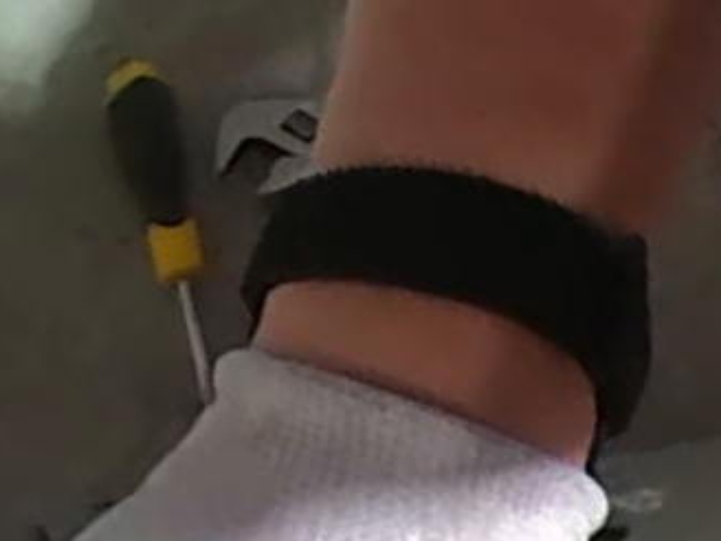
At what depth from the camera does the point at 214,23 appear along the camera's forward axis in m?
0.651

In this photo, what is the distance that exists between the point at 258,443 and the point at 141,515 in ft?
0.076

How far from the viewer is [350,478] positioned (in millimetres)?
215

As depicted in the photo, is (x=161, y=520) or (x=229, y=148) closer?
(x=161, y=520)

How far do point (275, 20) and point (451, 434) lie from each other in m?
0.465

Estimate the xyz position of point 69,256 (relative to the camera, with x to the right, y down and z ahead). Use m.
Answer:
(-0.128, -0.006, 0.614)

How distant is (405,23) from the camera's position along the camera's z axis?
10.28 inches

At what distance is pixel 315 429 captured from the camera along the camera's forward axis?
220 millimetres

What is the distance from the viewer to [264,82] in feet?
2.128

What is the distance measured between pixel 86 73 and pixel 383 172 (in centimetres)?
42.2

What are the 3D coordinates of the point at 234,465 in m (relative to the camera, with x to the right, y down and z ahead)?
(-0.020, 0.032, 0.227)

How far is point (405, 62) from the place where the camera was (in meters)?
0.256

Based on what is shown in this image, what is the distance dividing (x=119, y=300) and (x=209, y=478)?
1.283ft

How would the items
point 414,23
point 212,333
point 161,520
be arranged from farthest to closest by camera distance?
point 212,333
point 414,23
point 161,520

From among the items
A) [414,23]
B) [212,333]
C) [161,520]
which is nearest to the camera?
[161,520]

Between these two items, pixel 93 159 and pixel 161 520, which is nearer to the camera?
pixel 161 520

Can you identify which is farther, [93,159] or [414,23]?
[93,159]

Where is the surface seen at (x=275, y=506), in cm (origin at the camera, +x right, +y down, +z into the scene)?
(-1.3, 3.6, 21.5)

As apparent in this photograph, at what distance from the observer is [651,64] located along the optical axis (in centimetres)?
25.2

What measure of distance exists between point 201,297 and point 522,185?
0.389 metres

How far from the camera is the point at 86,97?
633 mm

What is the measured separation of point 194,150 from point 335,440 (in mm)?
421

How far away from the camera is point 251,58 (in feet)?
2.132
